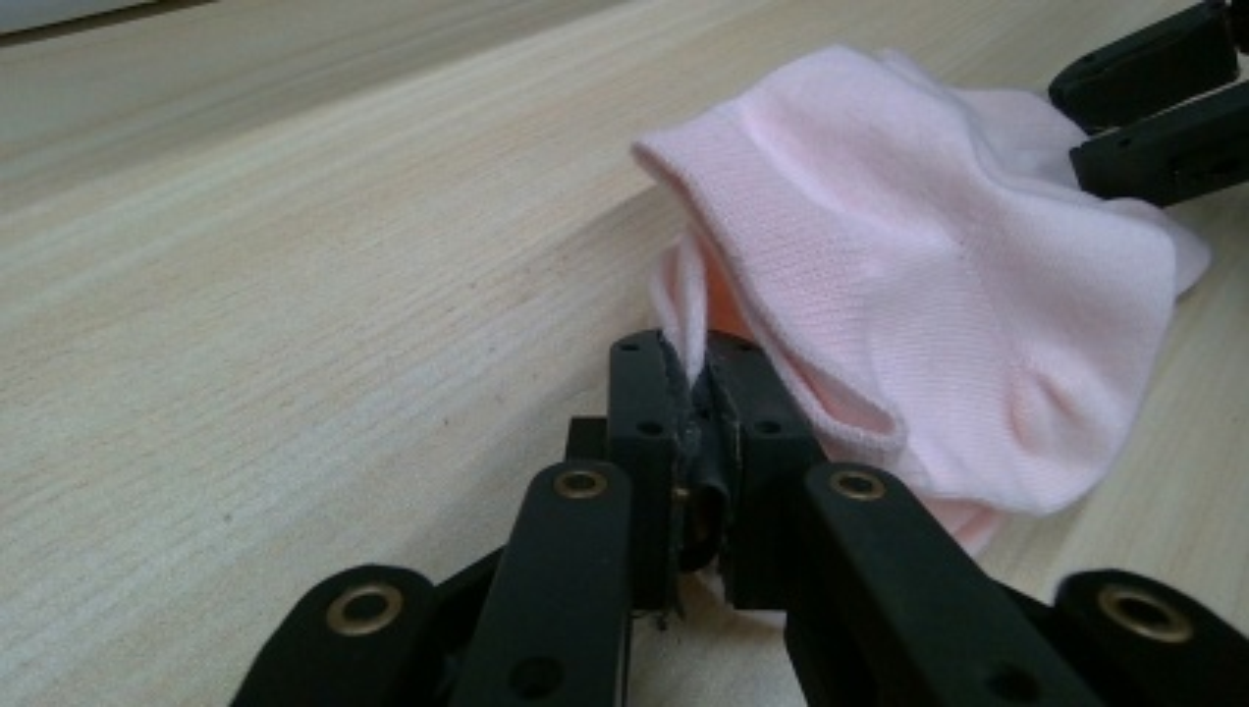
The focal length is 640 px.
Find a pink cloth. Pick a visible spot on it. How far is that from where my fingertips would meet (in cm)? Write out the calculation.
Where the fingertips would meet: pixel (679, 396), depth ≈ 11.4 cm
Pink cloth: pixel (947, 290), depth ≈ 9.9 cm
Forward = object depth - fingertip depth = 9.9 - 11.4 = -1.5 cm
Right of the fingertips ≈ 4.0 cm
Down from the fingertips ≈ -1.7 cm
Straight-line distance = √(forward² + right² + down²) = √((-1.5)² + 4.0² + (-1.7)²) = 4.6 cm
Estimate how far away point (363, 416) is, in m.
0.106
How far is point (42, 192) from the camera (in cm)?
11.5
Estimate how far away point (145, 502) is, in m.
0.093
